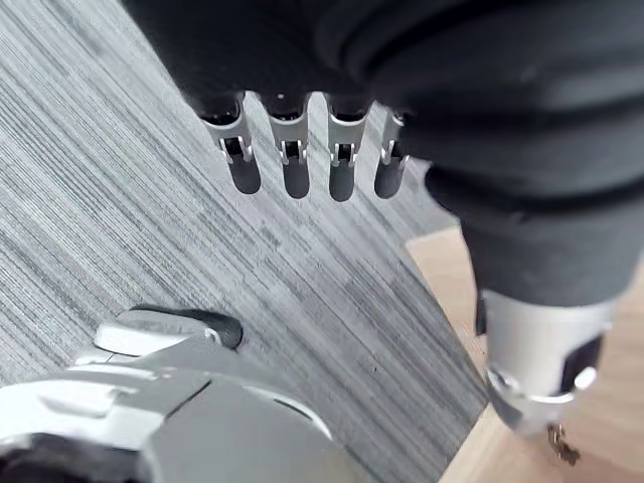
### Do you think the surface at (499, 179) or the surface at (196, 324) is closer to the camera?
the surface at (499, 179)

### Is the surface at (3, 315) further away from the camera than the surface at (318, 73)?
yes

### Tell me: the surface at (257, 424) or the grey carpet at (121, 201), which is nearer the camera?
the surface at (257, 424)

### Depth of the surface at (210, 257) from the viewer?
22.0 in

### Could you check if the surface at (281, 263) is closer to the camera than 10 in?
no

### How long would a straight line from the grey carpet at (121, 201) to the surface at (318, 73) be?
23.1 in

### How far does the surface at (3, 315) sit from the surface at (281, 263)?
16.9 in

